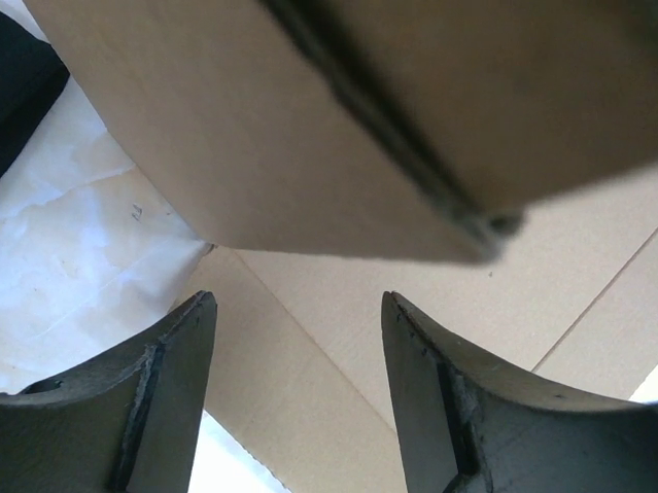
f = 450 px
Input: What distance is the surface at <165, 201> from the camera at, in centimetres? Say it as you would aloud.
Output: eighteen centimetres
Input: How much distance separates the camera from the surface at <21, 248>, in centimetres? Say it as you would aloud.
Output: seventeen centimetres
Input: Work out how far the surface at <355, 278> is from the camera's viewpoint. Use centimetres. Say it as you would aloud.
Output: twenty-two centimetres
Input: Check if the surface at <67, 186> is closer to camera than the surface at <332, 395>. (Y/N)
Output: Y
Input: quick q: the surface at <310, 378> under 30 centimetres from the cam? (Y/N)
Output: Y
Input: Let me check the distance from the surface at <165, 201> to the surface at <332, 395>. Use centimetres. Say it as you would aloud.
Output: twelve centimetres
